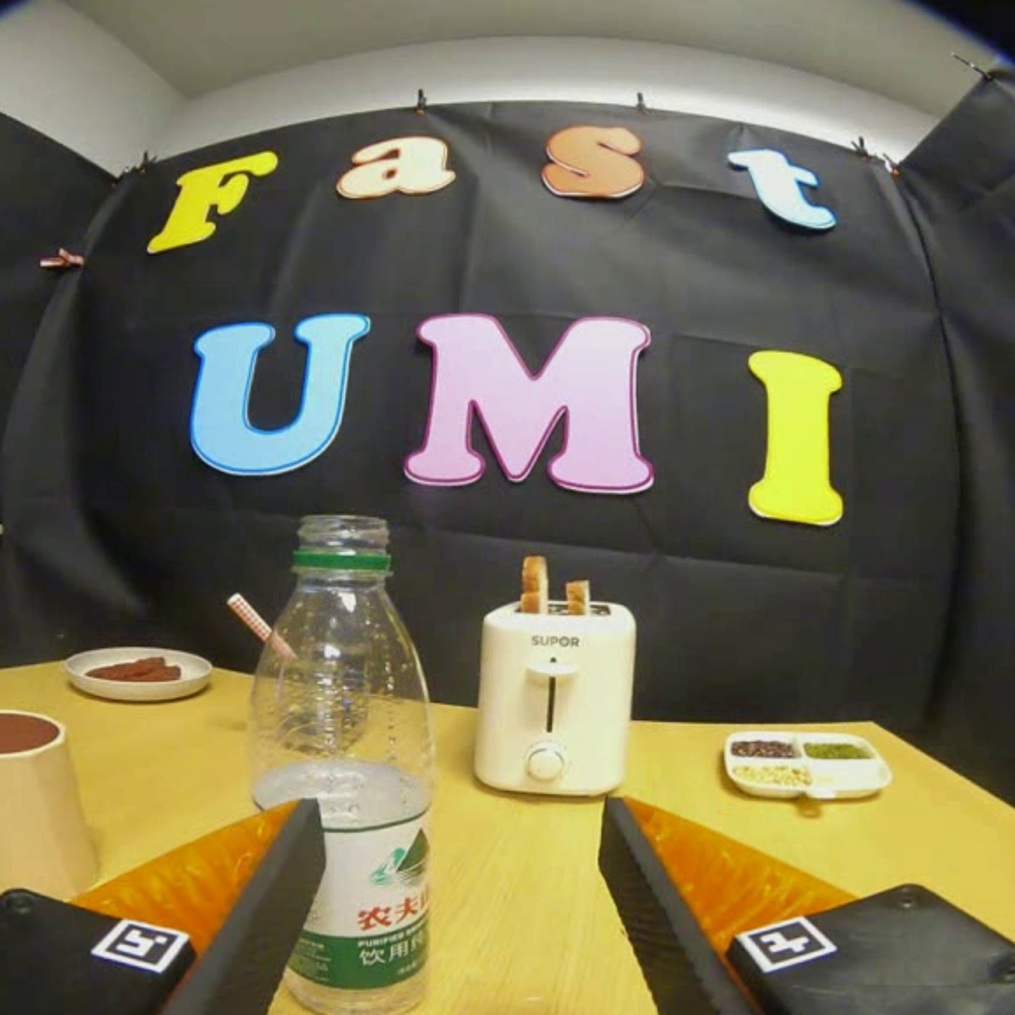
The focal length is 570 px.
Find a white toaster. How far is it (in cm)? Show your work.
Pixel: (553, 653)
Opposite edges: (480, 691), (630, 701)
Span in pixels = sqrt((630 - 480)^2 + (701 - 691)^2) = 150 px
Physical span: about 11.9 cm
Distance = focal length * physical span / span in pixels = 570 * 11.9 / 150 = 45.2 cm
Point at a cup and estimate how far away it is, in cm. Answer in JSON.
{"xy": [0, 763], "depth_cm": 18.9}
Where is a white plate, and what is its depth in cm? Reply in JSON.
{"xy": [842, 775], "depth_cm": 39.4}
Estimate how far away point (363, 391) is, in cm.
85.2
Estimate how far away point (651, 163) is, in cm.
75.6
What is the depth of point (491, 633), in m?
0.45
